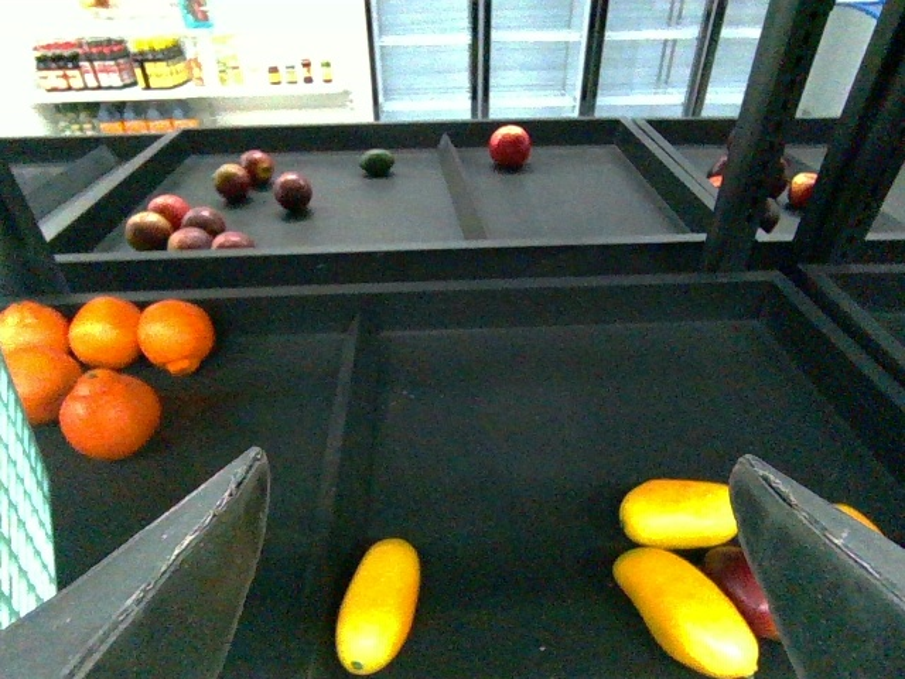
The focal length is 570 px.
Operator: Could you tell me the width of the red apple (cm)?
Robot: ~10 centimeters.
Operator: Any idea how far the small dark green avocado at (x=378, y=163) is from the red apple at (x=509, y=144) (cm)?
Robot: ~32 centimeters.
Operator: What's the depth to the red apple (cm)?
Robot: ~135 centimeters.
